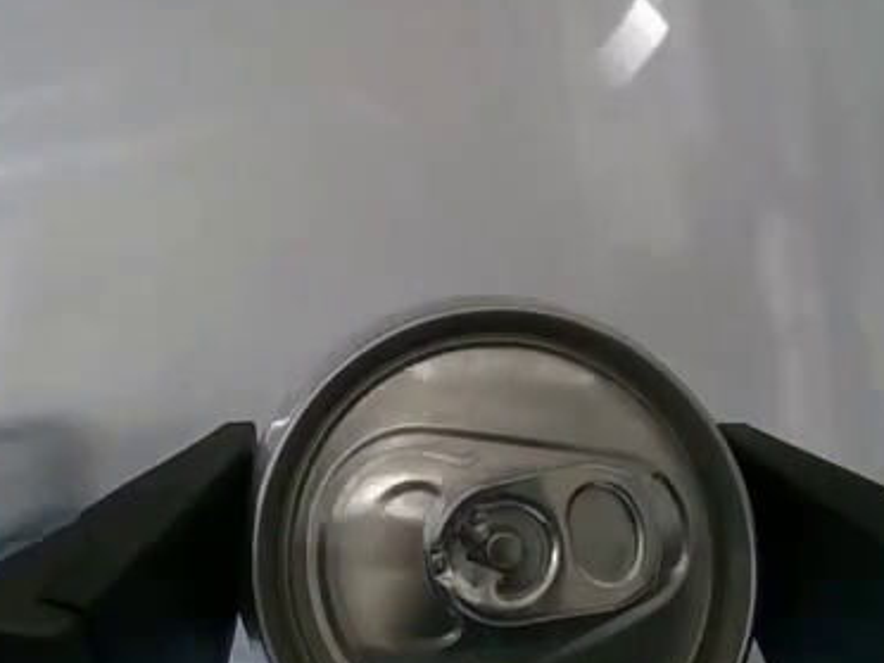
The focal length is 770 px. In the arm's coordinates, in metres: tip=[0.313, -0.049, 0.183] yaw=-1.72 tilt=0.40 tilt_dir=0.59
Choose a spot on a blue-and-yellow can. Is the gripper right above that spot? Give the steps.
Blue-and-yellow can: pixel (500, 535)
Where the gripper would land: (499, 464)
Gap right in the picture ≈ 0.004 m
Gap up in the picture ≈ -0.002 m
Picture right, in the arm's axes = (cos(yaw), sin(yaw)) = (cos(-1.72), sin(-1.72)) = (-0.149, -0.989)
Picture up, in the arm's axes = (-sin(yaw), cos(yaw)) = (0.989, -0.149)
Move = gap right × picture right + gap up × picture up = 0.004 × (-0.149, -0.989) + (-0.002) × (0.989, -0.149) = (-0.003, -0.004) m
Goal = tip + move = (0.313, -0.049) + (-0.003, -0.004) = (0.310, -0.053) m
Distance to move = √((-0.003)² + (-0.004)²) = 0.005 m
Lined up (within 0.02 m)? 0.005 < 0.02, so yes
